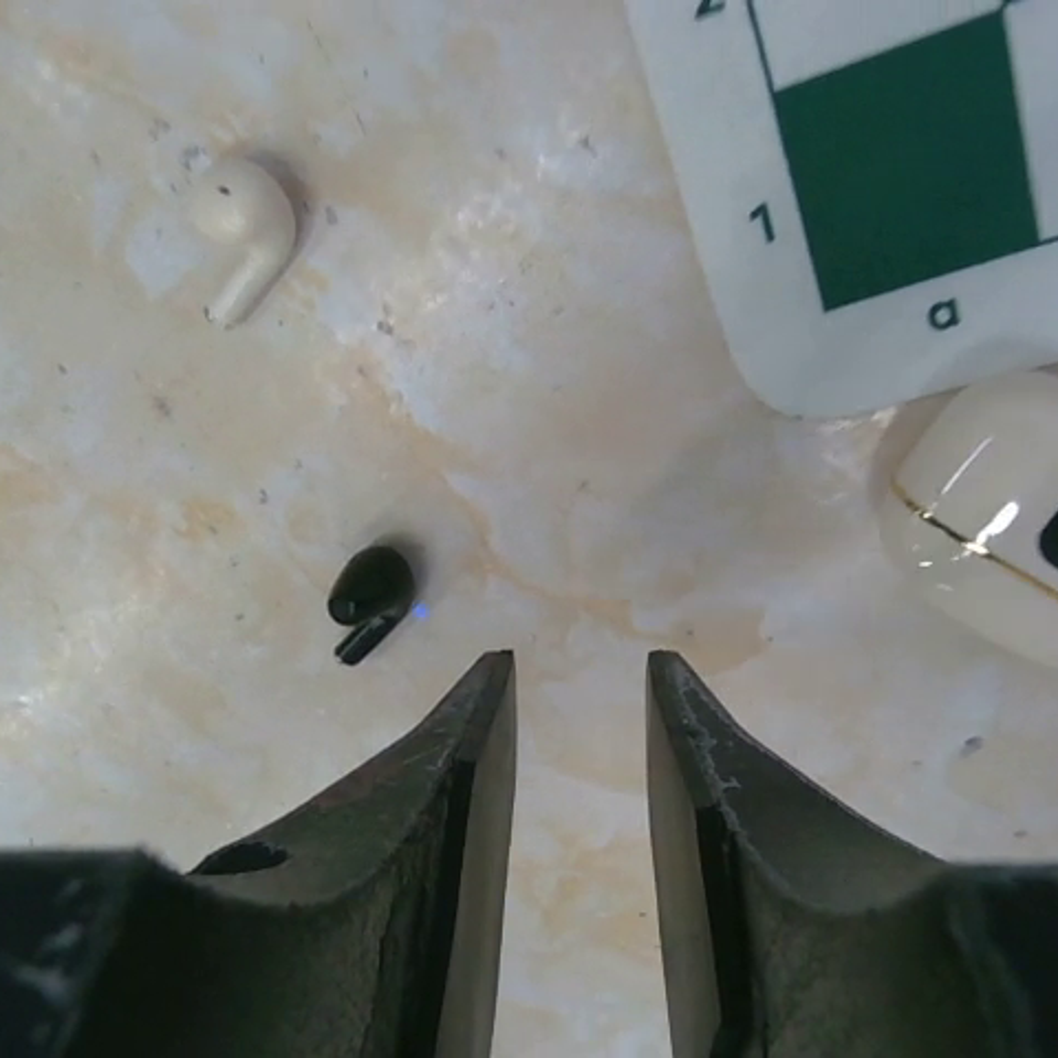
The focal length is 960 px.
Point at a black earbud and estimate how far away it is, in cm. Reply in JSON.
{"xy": [375, 589], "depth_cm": 19.6}
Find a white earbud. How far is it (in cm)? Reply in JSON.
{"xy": [239, 199], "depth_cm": 16.4}
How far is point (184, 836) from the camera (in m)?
0.24
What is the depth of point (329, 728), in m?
0.22
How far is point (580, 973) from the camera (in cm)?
24.2
